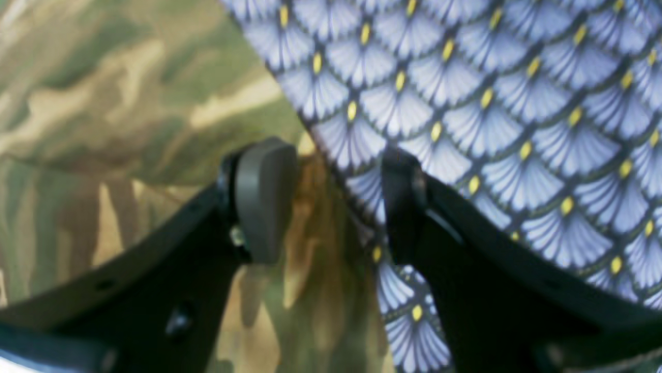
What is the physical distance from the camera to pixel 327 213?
0.398ft

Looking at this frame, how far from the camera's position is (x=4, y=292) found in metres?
0.105

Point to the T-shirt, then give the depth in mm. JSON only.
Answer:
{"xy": [104, 104], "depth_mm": 117}

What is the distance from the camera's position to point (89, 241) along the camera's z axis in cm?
10.8

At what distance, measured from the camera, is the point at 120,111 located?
11.7 centimetres

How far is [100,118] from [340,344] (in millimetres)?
137

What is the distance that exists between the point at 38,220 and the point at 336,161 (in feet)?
0.390

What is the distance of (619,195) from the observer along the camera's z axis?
4.87 inches

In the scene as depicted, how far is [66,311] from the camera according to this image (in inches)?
1.82

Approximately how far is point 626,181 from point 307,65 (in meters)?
0.151

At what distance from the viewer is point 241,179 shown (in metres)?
0.080

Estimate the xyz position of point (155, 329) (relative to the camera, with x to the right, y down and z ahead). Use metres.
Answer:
(-0.038, 0.030, 0.060)

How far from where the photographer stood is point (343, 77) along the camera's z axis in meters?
0.126

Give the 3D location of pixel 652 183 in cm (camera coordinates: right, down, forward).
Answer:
(14.5, -0.2, 12.5)

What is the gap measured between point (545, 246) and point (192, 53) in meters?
0.173
